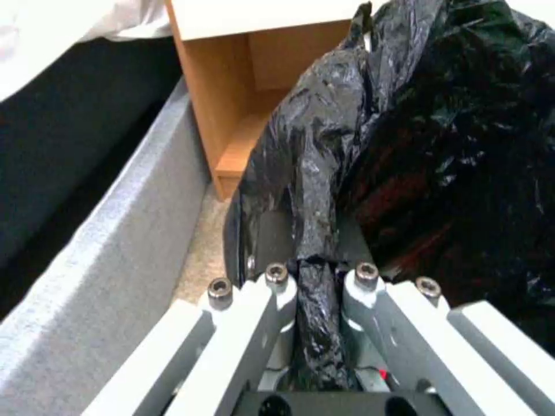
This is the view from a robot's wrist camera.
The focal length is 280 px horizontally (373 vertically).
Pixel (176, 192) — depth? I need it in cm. 52.0 cm.
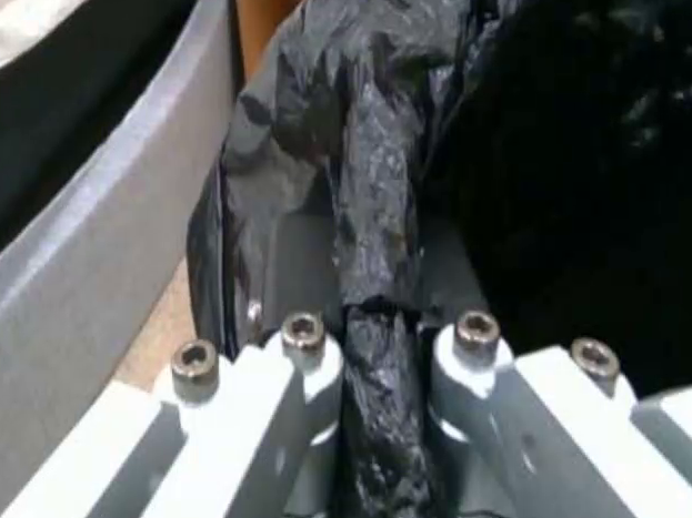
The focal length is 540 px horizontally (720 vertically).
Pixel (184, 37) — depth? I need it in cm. 82.7 cm.
